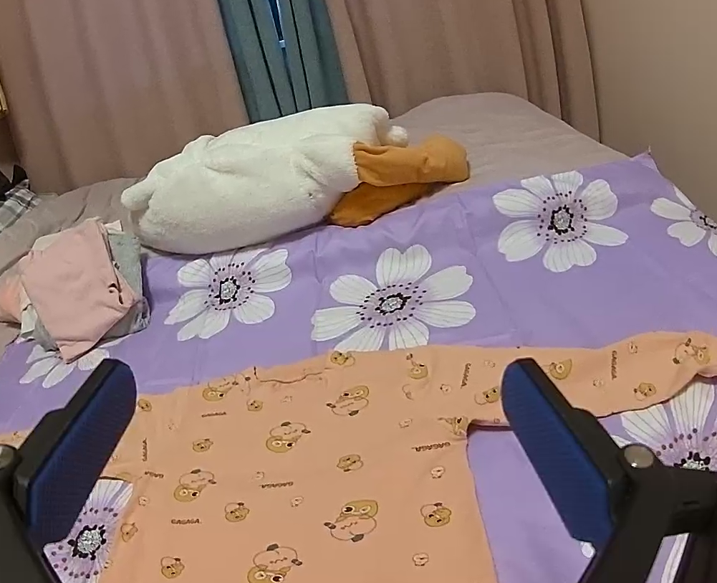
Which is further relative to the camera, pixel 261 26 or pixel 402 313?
pixel 261 26

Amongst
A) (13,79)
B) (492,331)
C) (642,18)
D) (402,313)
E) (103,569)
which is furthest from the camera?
(13,79)

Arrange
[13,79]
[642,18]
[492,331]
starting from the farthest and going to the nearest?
[13,79]
[642,18]
[492,331]

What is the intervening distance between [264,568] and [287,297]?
0.46 metres

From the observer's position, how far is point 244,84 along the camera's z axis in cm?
130.8

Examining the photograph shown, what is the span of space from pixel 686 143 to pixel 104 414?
4.782 ft

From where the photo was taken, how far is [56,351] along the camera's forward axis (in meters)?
0.68

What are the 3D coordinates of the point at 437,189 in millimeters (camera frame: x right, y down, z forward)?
(149, -186, 796)

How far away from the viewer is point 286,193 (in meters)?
0.70

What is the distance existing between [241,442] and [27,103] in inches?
63.59

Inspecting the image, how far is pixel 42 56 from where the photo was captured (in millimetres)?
1139

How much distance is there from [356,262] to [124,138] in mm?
1169

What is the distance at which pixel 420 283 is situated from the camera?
66.5 cm

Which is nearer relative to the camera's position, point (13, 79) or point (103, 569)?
point (103, 569)

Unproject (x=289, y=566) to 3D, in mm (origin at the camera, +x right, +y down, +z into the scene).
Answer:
(-51, 231, 311)

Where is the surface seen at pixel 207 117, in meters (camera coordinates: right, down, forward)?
(-0.515, -0.590, 1.357)

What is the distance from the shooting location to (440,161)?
2.559ft

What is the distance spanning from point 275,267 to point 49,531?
69.0 centimetres

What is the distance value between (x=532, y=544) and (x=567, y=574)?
4.2cm

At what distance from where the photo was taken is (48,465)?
0.217 feet

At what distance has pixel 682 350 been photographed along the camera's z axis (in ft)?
1.31

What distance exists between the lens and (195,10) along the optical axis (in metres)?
1.16

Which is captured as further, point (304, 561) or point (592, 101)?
point (592, 101)
